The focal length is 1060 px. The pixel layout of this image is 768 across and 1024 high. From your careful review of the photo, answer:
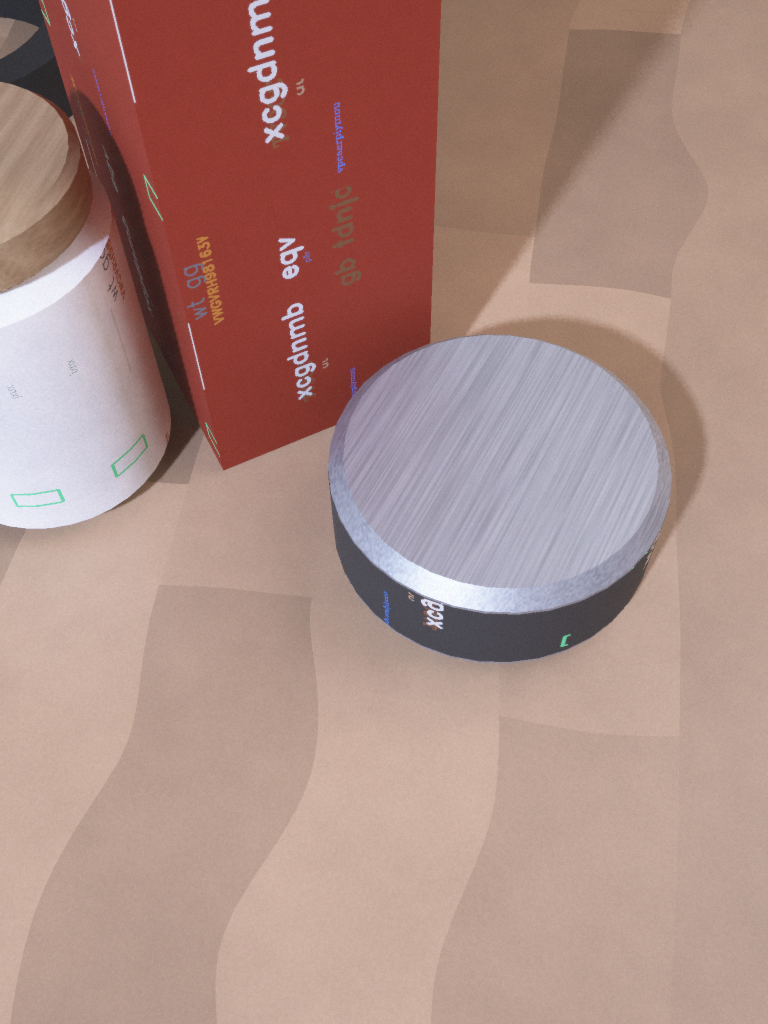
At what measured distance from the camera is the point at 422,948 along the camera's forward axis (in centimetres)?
23.1

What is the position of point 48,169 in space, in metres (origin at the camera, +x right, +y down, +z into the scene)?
(-0.070, -0.071, 0.221)

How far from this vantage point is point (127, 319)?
0.257 metres

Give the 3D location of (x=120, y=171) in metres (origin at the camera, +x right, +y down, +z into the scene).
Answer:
(-0.063, -0.081, 0.253)

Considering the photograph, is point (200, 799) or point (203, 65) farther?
point (200, 799)

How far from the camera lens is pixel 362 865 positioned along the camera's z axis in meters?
0.241

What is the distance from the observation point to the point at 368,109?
0.228m

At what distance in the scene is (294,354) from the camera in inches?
10.91

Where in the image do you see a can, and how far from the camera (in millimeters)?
(496, 496), 253 millimeters

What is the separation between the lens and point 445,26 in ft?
1.374

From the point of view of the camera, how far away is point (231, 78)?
0.677 feet

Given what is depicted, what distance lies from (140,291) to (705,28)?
0.837 ft

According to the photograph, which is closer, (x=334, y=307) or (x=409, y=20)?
(x=409, y=20)

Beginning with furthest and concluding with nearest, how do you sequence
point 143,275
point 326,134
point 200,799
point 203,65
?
point 143,275
point 200,799
point 326,134
point 203,65

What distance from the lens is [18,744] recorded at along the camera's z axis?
25.8 centimetres

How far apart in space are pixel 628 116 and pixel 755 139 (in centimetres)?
4.6

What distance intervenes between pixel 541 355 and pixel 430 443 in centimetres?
4.1

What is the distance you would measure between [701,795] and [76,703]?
0.153m
